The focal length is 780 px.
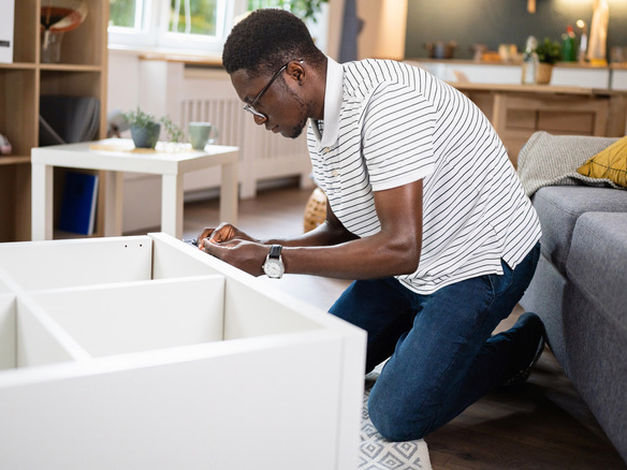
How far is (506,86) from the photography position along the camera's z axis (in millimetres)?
4440

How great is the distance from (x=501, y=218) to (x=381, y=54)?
6099 millimetres

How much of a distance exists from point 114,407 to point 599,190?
5.91 feet

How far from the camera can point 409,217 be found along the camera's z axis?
1436 millimetres

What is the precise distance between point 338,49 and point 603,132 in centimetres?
270

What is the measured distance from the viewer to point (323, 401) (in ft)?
2.94

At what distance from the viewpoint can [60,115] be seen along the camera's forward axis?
126 inches

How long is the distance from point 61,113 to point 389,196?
216cm

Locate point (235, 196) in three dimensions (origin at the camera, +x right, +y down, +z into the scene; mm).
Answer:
(-314, -154, 3139)

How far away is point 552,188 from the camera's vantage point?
232cm

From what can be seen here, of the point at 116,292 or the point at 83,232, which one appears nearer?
the point at 116,292

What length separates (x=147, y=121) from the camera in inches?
112

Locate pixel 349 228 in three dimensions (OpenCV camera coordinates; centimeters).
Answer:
(8, -2, 172)

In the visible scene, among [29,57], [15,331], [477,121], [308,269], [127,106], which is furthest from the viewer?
[127,106]

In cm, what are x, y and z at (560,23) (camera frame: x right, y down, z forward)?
(235, -202, 754)

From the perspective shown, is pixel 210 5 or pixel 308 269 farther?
pixel 210 5

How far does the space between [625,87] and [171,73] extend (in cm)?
435

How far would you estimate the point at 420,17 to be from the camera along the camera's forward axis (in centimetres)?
818

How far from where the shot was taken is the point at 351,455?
36.9 inches

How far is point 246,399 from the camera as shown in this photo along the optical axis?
840mm

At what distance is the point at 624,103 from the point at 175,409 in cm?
424

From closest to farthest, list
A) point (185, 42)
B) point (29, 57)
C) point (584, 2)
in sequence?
point (29, 57), point (185, 42), point (584, 2)

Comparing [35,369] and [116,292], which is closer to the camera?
[35,369]
